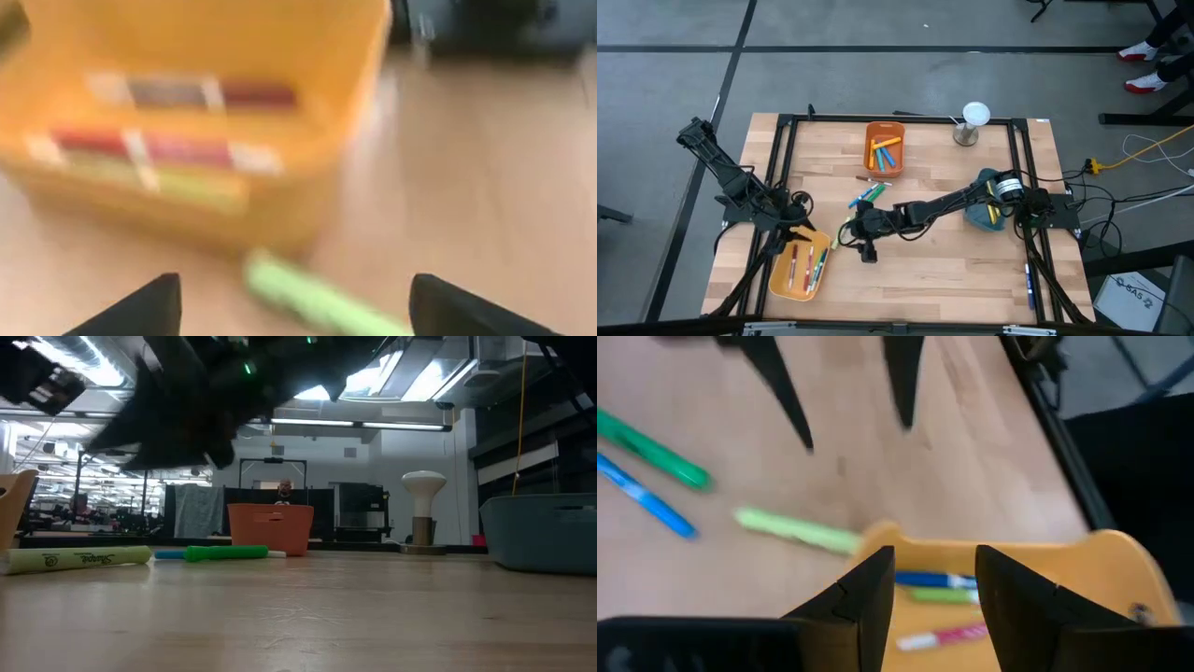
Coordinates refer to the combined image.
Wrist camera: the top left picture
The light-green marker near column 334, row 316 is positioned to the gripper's right.
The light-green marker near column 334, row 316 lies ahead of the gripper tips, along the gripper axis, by 70 millimetres.
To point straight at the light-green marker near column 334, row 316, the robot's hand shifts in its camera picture down.
